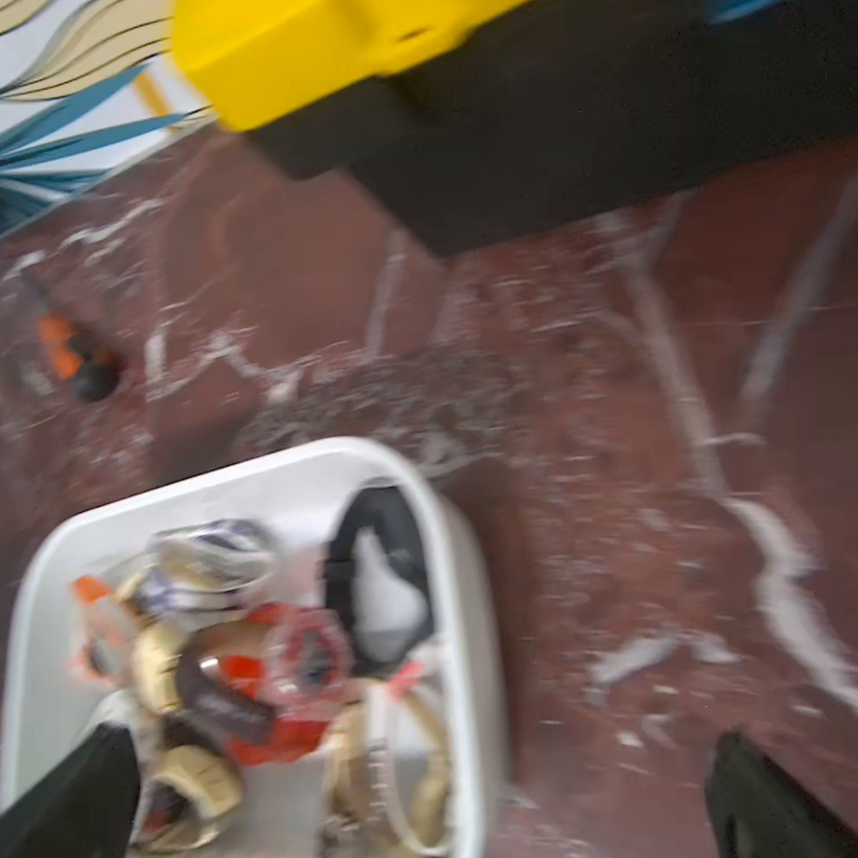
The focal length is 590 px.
**Question:** Which way to the watches at (278,664) from the tool tip, left or right?
**Answer:** left

**Question:** Looking down the gripper's axis, how far ahead of the tips is the watches at (278,664), in centimetres?
**Answer:** 10.9

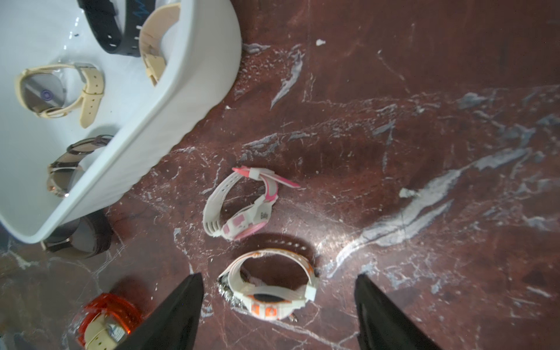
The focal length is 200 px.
**Question:** Looking down the gripper's axis, how far ahead of the tips is the white-and-orange watch at (269,290), in centimetres?
**Answer:** 3.1

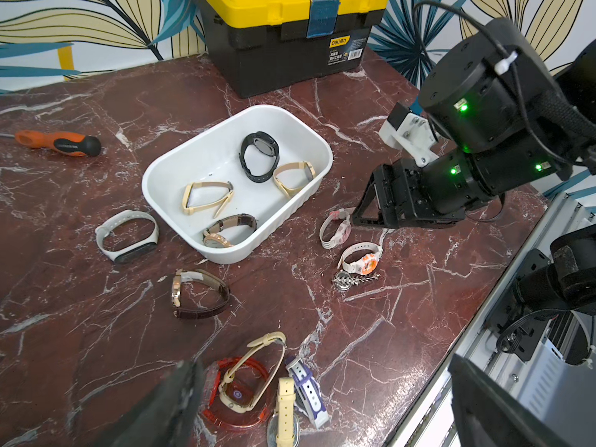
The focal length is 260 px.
**Question:** Looking down the gripper's axis, how far ahead of the tips is the storage box at (218,173), in centimetres?
**Answer:** 34.2

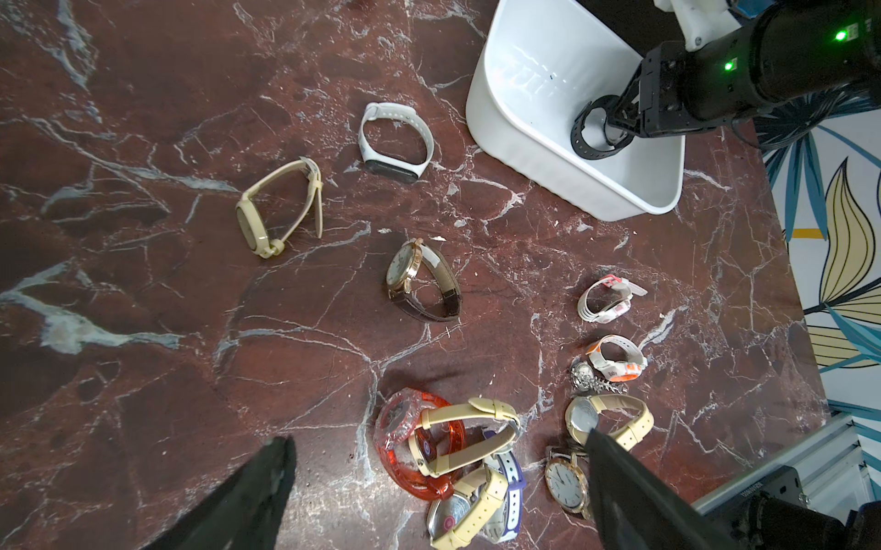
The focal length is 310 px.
**Question:** Looking down the gripper's axis, how far ahead of the tips is the black watch at (583,135), in centimetres?
**Answer:** 33.2

